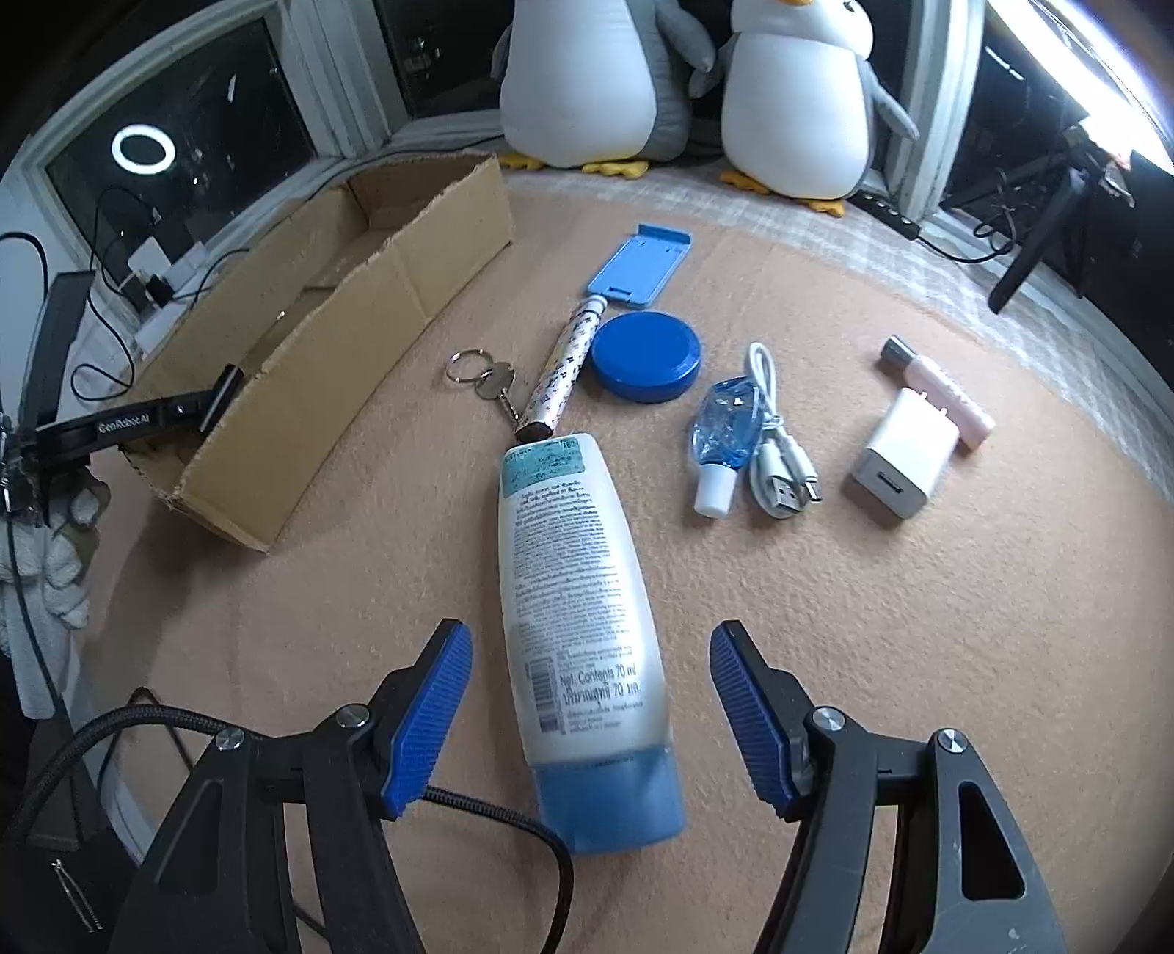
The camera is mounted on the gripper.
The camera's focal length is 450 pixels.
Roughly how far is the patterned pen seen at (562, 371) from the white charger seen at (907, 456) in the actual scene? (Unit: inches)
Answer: Approx. 5.7 in
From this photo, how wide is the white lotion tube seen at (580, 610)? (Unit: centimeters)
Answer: Approx. 4.5 cm
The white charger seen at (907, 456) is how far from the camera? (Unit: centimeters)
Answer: Approx. 14.4 cm
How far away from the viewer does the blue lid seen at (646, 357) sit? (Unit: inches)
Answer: Approx. 7.3 in
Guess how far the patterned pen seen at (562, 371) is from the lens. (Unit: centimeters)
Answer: Approx. 17.9 cm
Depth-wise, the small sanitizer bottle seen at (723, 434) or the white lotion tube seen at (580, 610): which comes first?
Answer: The white lotion tube
